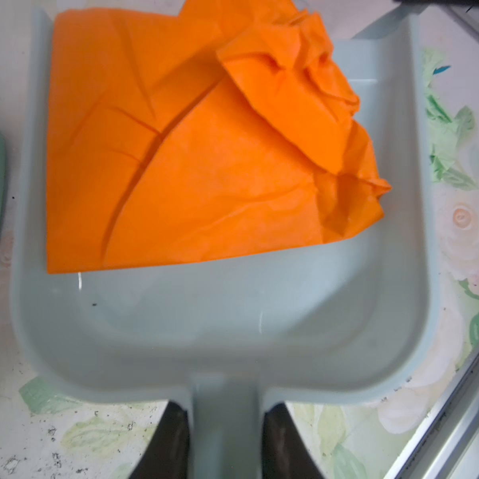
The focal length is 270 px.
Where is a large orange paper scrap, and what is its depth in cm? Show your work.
Pixel: (210, 152)
Edge pixels: (47, 143), (352, 117)
Size in the image = √((352 - 47)² + (143 - 117)²) = 306 px
Real size ≈ 9.9 cm
Distance from the camera = focal length × real size / size in the image = 270 × 9.9 / 306 = 8.7 cm
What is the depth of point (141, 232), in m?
0.082
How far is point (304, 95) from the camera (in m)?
0.084
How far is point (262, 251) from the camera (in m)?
0.088
